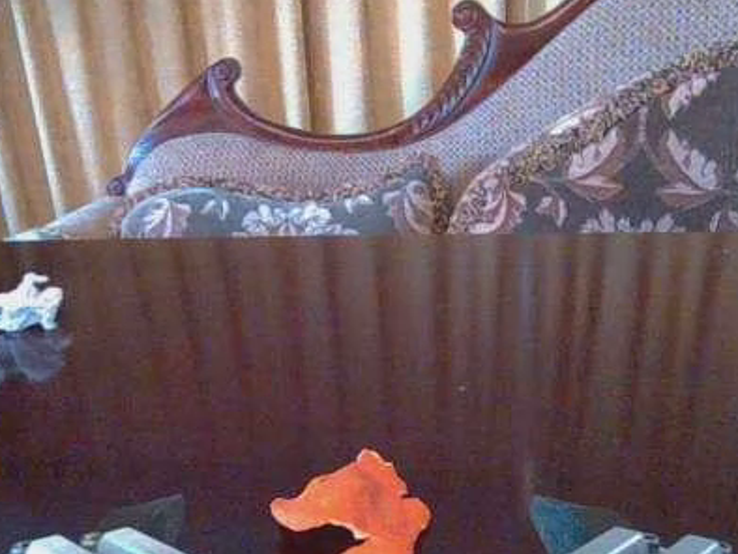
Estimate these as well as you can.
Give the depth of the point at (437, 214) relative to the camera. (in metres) 1.510 m
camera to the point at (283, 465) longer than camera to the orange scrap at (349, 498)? yes
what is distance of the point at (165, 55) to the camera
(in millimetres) 2251 mm
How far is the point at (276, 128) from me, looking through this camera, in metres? 1.757 m
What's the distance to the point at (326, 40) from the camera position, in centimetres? 216.1 cm
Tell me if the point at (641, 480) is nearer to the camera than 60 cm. yes
